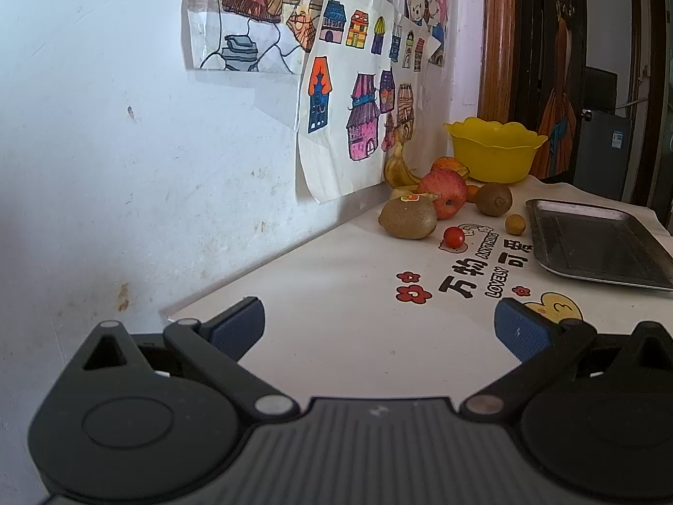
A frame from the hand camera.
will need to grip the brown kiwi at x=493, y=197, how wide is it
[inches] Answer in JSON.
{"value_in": 2.2}

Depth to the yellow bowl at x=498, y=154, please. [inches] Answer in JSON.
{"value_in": 25.5}

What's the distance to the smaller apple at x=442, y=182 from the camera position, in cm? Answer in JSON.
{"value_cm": 46.4}

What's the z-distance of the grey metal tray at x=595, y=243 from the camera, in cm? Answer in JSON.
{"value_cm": 43.6}

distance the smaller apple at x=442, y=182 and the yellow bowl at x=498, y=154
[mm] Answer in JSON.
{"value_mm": 243}

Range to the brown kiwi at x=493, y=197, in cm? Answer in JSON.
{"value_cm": 49.9}

